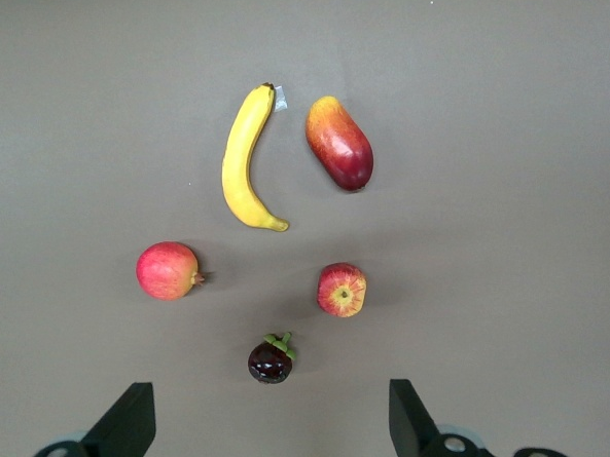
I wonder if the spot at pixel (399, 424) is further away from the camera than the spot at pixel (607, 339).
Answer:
no
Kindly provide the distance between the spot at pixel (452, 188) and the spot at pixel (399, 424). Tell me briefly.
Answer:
45.5 cm or so.
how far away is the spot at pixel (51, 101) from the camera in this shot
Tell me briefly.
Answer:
It's about 52.5 cm away.
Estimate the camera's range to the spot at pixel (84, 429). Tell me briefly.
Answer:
Looks like 60.7 cm.
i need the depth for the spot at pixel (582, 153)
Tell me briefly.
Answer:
Estimated at 53.0 cm.
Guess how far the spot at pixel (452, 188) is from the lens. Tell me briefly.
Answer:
Approximately 54.0 cm.
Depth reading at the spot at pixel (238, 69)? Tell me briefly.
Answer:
Approximately 51.7 cm.
